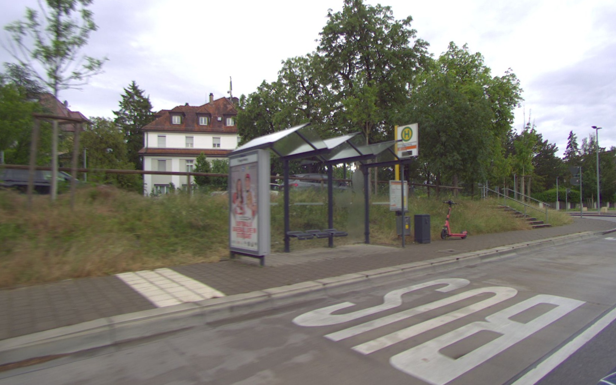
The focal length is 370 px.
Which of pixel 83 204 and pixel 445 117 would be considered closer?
pixel 83 204

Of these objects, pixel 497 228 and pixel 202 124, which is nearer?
pixel 497 228

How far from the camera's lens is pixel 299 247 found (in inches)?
383

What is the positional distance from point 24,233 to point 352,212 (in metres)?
8.88

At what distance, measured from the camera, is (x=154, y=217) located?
9244mm

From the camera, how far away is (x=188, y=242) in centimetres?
863

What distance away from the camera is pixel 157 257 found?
7.72 m

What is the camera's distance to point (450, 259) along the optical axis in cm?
815

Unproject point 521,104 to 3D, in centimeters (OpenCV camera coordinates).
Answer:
(1458, -576, 2527)

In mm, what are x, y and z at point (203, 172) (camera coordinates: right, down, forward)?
(-3137, -575, 11211)

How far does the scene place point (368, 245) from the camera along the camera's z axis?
10.2 metres

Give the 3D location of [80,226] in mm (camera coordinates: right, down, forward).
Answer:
(-4745, 686, 7843)

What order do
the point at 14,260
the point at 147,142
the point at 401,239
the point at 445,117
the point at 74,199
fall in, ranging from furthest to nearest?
the point at 147,142 > the point at 445,117 > the point at 401,239 > the point at 74,199 > the point at 14,260

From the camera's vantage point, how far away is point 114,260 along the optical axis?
6.97 meters

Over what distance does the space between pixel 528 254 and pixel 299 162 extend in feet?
61.0

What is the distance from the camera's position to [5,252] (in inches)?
263

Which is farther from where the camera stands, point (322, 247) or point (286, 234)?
point (322, 247)

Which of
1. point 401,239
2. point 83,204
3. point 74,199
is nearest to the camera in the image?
point 74,199

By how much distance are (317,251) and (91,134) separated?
126 feet

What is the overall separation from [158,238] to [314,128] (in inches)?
678

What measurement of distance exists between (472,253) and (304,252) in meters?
4.01

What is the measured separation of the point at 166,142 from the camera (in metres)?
50.0

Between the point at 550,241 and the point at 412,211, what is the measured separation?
437cm
